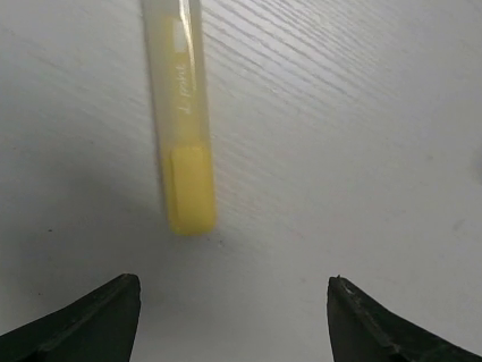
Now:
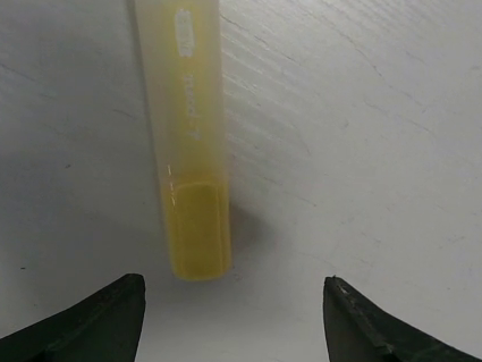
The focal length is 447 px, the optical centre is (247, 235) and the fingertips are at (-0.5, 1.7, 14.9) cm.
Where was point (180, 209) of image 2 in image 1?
[177, 167]
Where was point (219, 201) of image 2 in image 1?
[207, 163]
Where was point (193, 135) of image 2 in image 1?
[185, 110]
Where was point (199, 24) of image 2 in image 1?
[189, 29]
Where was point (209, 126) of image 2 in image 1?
[197, 105]
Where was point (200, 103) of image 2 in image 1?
[190, 87]
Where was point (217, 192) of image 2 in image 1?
[205, 157]
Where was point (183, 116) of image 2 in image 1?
[177, 94]
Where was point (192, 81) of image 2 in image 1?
[184, 69]
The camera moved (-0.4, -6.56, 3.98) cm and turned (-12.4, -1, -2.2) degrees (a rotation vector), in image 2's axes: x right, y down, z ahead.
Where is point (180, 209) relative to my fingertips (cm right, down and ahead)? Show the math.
Match in image 1: (177, 167)
Lens distortion: small
Without the rotation = (177, 167) rotated by (12.4, 1, 2.2) degrees = (186, 61)
Disparity in y = 61 - 209 = -148 px
Pixels from centre = 61 - 235 = -174 px
Depth = (focal length * move down - pixels from centre * move ahead) / disparity = (447 * (-6.56) - (-174) * 3.98) / (-148) = (-2932.32 - (-692.52)) / (-148) = -2239.8 / (-148) = 15.1 cm
Right of the camera = (x - centre x) * depth / focal length = (180 - 247) * 15.1 / 447 = -2.3 cm
Down from the camera = (y - centre y) * depth / focal length = (209 - 235) * 15.1 / 447 = -0.9 cm
Offset = (right, down, depth) - fingertips = (-2.3, -0.9, 15.1) - (-0.5, 1.7, 14.9) = (-1.8, -2.6, 0.2) cm
Between the fingers? no
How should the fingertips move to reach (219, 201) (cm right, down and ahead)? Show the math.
Match in image 1: (207, 163)
Lens distortion: small
Without the rotation = (207, 163) rotated by (12.4, 1, 2.2) degrees = (218, 57)
Disparity in y = 57 - 201 = -144 px
Pixels from centre = 57 - 235 = -178 px
Depth = (focal length * move down - pixels from centre * move ahead) / disparity = (447 * (-6.56) - (-178) * 3.98) / (-144) = (-2932.32 - (-708.44)) / (-144) = -2223.88 / (-144) = 15.4 cm
Right of the camera = (x - centre x) * depth / focal length = (219 - 247) * 15.4 / 447 = -1.0 cm
Down from the camera = (y - centre y) * depth / focal length = (201 - 235) * 15.4 / 447 = -1.2 cm
Offset = (right, down, depth) - fingertips = (-1.0, -1.2, 15.4) - (-0.5, 1.7, 14.9) = (-0.5, -2.9, 0.5) cm
Between the fingers? no
